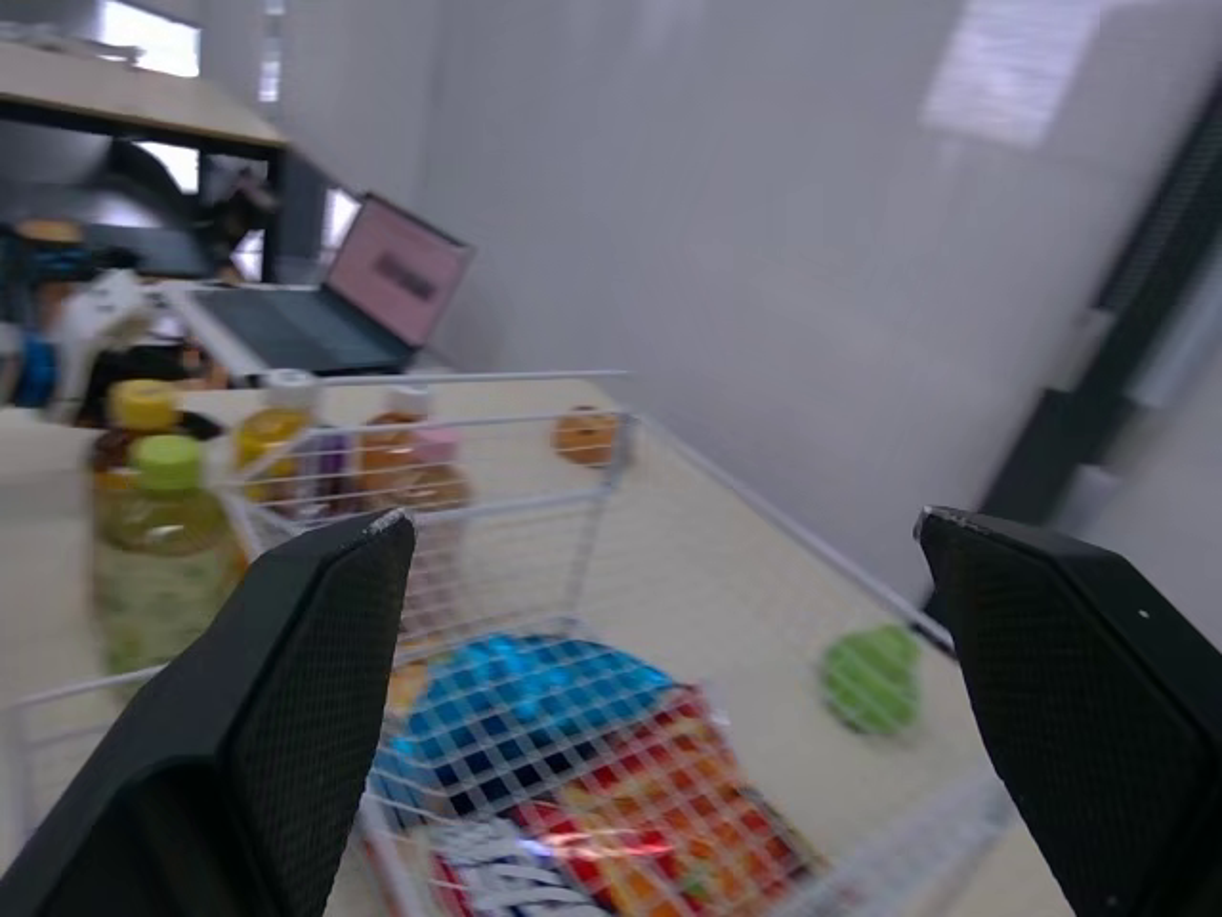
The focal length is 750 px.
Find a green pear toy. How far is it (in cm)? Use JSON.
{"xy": [867, 673], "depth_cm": 53.3}
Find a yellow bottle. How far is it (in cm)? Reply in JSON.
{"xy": [291, 390], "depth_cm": 47.8}
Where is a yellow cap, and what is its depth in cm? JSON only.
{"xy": [142, 402], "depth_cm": 41.7}
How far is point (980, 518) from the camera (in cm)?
9.5
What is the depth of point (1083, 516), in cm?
70.4
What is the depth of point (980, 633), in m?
0.089
